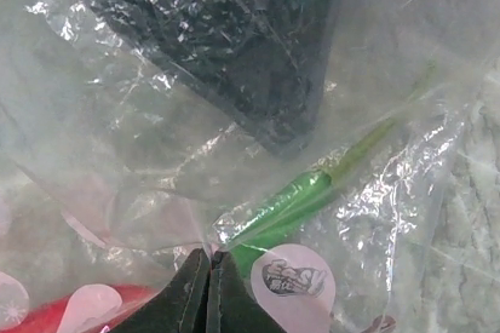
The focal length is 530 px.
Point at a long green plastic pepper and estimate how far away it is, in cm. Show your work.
Pixel: (309, 194)
Endpoints: (300, 175), (326, 204)
Apparent span = √((326 − 300)² + (204 − 175)²) = 39 px
Real span ≈ 1.5 cm
Distance from the camera = focal length × real span ÷ apparent span = 530 × 1.5 ÷ 39 = 20.4 cm
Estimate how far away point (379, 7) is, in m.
0.19
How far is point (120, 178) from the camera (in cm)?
20.6
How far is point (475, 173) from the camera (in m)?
0.19
